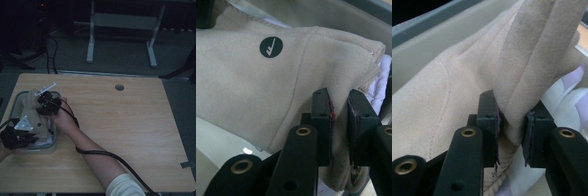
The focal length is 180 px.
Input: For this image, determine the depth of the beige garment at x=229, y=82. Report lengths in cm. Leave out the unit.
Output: 11.6
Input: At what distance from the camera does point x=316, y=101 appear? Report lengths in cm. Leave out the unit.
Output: 9.0
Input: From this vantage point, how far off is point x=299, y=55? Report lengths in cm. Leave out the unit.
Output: 11.5
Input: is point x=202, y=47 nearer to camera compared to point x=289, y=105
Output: No.
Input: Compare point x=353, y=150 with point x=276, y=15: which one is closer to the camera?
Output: point x=353, y=150
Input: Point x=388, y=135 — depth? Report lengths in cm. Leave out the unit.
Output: 6.4
